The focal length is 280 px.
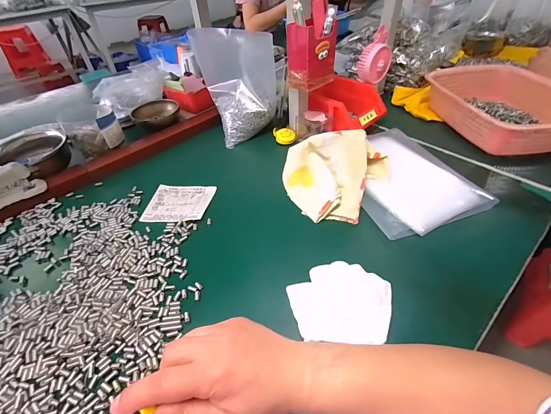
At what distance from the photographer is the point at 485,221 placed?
39.7cm

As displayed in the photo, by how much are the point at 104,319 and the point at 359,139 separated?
17.63 inches

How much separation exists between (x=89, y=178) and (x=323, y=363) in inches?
21.48

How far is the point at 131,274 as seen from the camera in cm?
37.9

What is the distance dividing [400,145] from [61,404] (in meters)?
0.603

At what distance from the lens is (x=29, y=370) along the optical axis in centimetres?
29.9

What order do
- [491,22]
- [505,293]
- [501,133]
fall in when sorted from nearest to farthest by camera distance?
1. [505,293]
2. [501,133]
3. [491,22]

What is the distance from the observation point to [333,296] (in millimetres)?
327

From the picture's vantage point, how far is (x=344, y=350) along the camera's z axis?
0.790 ft

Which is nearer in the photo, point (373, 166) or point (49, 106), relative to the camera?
point (373, 166)

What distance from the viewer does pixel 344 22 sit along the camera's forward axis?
1195 mm

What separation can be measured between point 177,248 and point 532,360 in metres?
1.312

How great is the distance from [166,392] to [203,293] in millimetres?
165

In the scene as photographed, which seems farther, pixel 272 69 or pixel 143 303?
pixel 272 69

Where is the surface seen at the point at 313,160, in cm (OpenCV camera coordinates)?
(6.6, -8.0, 47.8)

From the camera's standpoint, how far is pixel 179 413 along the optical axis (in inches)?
7.69

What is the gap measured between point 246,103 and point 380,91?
15.76 inches

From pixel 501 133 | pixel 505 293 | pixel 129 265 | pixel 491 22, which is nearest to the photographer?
pixel 505 293

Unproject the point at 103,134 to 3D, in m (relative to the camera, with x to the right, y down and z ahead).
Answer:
(-0.341, -0.144, 0.550)

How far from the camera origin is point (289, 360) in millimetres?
225

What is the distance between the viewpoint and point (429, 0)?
1046 mm

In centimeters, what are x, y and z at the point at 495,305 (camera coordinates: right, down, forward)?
(25.3, 11.3, 32.0)

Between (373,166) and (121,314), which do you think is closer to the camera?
(121,314)
